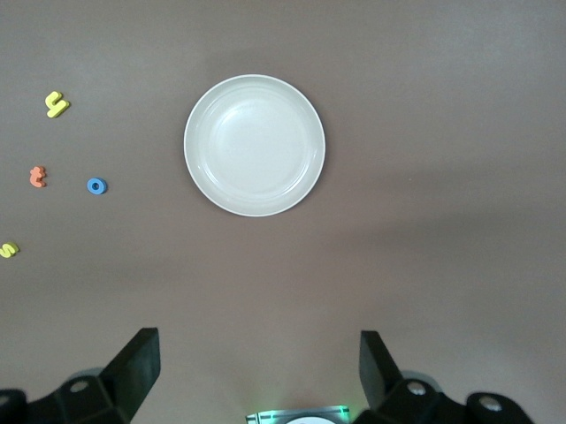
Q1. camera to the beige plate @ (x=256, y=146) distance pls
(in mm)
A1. 498 millimeters

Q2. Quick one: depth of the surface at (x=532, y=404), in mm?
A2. 643 millimeters

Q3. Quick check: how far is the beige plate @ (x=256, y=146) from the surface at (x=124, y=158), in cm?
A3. 19.8 centimeters

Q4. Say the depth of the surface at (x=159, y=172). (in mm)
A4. 514 millimeters

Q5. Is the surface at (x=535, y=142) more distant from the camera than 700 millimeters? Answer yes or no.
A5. No

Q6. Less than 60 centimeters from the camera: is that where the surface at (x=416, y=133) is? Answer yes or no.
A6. Yes

